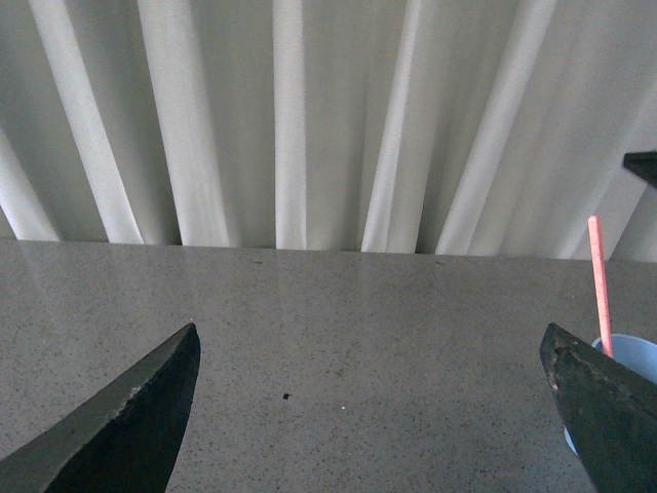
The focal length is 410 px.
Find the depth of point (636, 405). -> Approximately 7.1 cm
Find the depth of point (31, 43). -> Approximately 51.2 cm
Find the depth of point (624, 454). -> Approximately 7.4 cm
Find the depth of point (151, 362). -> Approximately 8.2 cm
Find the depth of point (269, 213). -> Approximately 64.4 cm
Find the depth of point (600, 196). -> Approximately 57.8 cm
